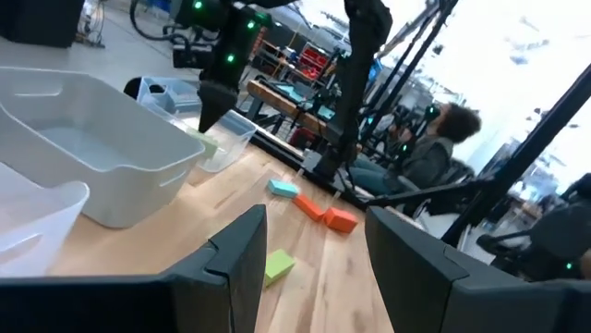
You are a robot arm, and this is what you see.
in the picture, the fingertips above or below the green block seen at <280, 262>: above
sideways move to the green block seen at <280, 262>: left 1.3 inches
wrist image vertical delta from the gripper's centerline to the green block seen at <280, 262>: down 7.0 inches
